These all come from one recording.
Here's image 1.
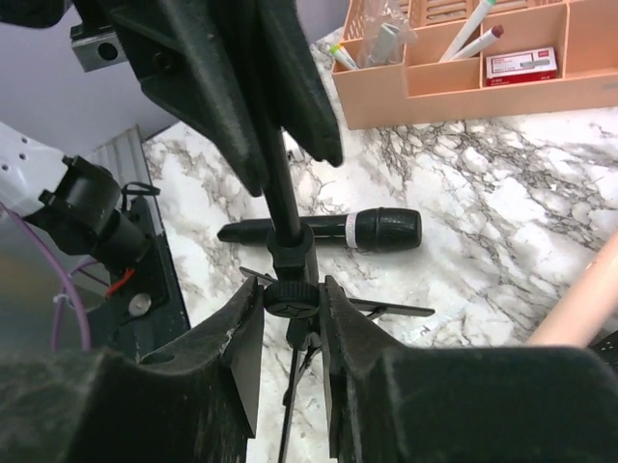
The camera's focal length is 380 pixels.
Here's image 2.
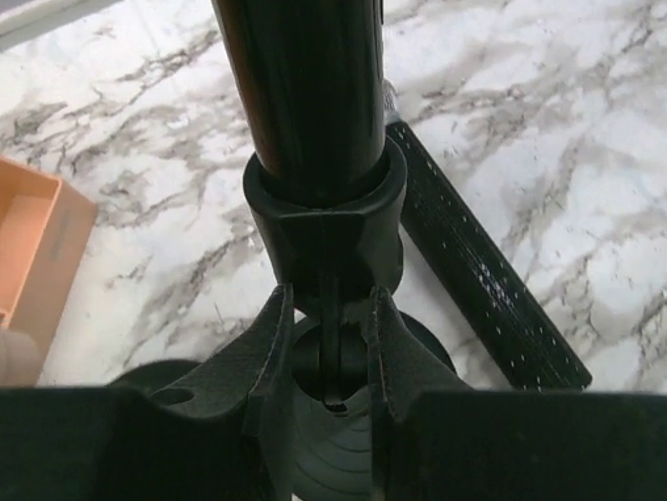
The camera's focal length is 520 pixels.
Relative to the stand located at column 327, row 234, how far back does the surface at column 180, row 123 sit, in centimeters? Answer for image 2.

24.1

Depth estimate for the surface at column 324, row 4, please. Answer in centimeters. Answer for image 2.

8.8

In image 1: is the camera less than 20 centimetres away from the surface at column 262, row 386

Yep

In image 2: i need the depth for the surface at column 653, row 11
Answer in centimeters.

36.6

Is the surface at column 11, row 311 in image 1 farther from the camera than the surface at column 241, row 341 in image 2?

Yep

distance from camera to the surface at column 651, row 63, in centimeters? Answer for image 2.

35.2

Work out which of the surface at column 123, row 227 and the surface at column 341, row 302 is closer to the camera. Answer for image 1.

surface at column 341, row 302

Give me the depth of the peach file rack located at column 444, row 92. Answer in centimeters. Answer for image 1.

45.3

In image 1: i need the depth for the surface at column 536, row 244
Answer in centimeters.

34.9

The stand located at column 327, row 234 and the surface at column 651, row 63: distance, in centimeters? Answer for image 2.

34.6

